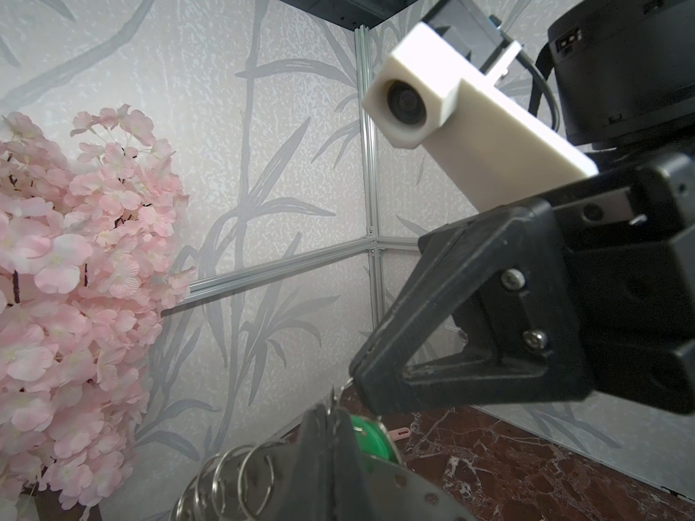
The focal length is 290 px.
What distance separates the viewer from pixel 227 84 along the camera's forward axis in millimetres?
587

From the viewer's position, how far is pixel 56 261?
0.644 ft

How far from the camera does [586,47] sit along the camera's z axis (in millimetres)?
137

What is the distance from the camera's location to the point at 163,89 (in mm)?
504

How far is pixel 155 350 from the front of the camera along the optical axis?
1.727ft

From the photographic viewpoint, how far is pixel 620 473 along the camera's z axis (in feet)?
1.913

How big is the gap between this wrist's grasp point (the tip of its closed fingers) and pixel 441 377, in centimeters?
4.3

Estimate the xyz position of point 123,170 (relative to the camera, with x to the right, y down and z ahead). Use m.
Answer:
(-0.266, -0.100, 0.327)

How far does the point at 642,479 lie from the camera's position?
2.045 ft

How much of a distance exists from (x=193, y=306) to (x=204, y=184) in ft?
0.759

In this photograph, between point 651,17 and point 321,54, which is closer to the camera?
point 651,17

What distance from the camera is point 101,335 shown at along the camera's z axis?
256 mm

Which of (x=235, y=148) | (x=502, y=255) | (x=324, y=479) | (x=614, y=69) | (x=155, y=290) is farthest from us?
(x=235, y=148)

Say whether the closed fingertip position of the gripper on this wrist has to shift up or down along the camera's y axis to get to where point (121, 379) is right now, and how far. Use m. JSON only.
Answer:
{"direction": "down", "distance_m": 0.069}

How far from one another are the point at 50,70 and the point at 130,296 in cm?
38.4

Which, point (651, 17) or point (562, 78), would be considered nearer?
point (651, 17)

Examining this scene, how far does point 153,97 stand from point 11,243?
429 millimetres

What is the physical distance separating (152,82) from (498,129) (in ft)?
1.981

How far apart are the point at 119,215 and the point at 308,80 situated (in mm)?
577

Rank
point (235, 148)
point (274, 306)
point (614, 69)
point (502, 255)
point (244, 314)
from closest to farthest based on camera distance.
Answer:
point (502, 255) < point (614, 69) < point (235, 148) < point (244, 314) < point (274, 306)

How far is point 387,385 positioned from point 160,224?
36.1 centimetres

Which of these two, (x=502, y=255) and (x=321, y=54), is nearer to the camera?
(x=502, y=255)

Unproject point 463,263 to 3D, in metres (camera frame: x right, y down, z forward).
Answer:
(0.040, 0.001, 0.105)

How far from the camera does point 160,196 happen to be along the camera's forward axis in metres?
0.355

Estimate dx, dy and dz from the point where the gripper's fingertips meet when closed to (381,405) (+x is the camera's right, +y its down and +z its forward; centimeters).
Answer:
(1.8, -0.4, 0.5)

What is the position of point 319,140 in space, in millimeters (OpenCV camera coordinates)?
(-77, -301, 776)

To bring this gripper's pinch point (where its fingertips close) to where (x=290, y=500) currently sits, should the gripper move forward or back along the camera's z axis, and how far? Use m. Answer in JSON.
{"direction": "back", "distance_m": 0.034}
